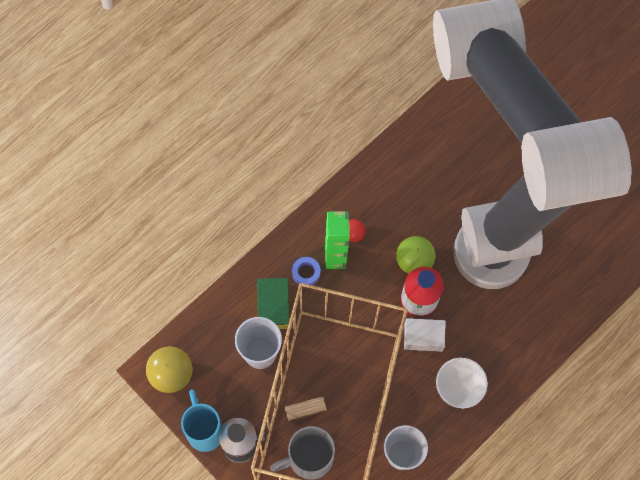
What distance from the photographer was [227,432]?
206.7cm

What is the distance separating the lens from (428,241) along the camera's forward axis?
2271 mm

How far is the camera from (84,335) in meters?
3.10

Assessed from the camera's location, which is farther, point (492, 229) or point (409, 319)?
point (409, 319)

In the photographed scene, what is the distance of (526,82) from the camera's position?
5.721 ft

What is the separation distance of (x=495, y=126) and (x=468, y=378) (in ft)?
1.66

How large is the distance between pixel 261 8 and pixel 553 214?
1.76 m

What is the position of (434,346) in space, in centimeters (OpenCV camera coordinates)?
(20.7, 19.2, 222.3)

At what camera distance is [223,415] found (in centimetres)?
221.6

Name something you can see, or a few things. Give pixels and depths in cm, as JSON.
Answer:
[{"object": "cup", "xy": [258, 341], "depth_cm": 225.5}]

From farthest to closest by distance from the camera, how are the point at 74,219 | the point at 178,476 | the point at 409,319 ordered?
the point at 74,219
the point at 178,476
the point at 409,319

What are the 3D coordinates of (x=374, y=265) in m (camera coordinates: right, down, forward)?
(0.102, 0.048, 2.307)

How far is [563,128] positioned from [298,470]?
80.7cm

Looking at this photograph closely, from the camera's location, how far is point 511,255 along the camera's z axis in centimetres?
216.4

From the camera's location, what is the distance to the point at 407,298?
2.21 m

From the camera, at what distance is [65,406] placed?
304.2 centimetres

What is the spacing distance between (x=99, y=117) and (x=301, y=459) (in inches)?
55.91

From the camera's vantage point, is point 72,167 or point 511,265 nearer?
point 511,265
